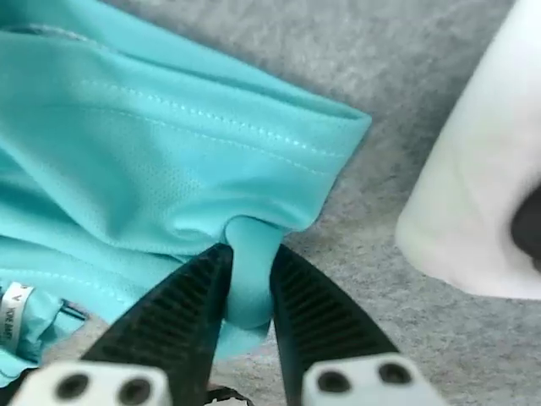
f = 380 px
Could you estimate how far the teal fabric located at (170,144) is from the camera in centimetres? Answer: 11.2cm
Could you estimate how far point (397,394) is from the camera in centimetres? Answer: 7.1cm
Could you estimate how far point (272,148) is from the camera in centimetres? Answer: 10.7cm
